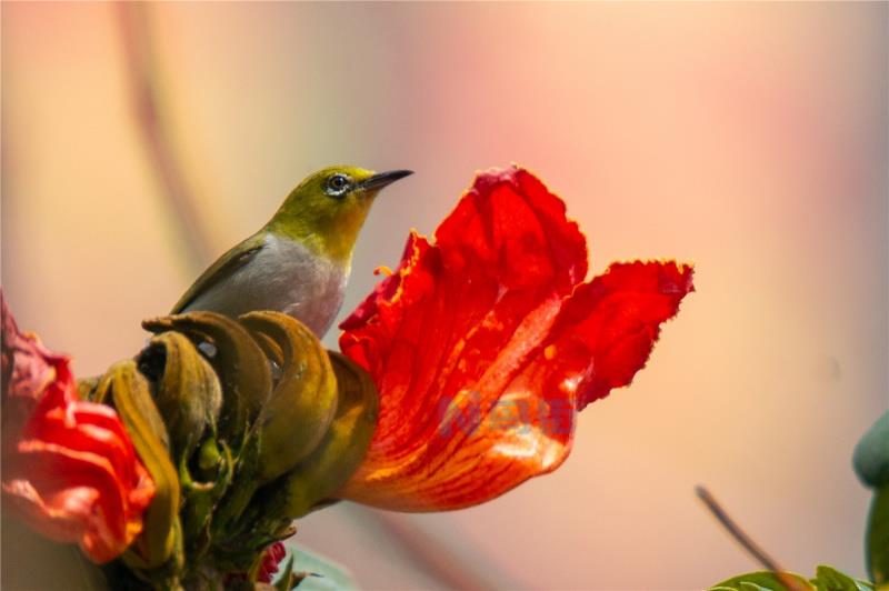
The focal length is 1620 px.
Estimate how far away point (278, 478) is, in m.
0.376
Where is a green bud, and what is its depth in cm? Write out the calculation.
Pixel: (150, 456)
Edges: (128, 360), (166, 560)
Apparent size = √((166 − 128)² + (560 − 360)²) = 204 px
Physical size ≈ 4.5 cm
Depth = focal length × physical size / apparent size = 1620 × 4.5 / 204 = 35.7 cm
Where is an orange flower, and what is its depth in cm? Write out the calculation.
Pixel: (497, 348)
Edges: (363, 501), (583, 238)
Apparent size = √((583 − 363)² + (501 − 238)²) = 343 px
Physical size ≈ 8.5 cm
Depth = focal length × physical size / apparent size = 1620 × 8.5 / 343 = 40.1 cm
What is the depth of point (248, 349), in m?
0.374
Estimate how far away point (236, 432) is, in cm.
37.4
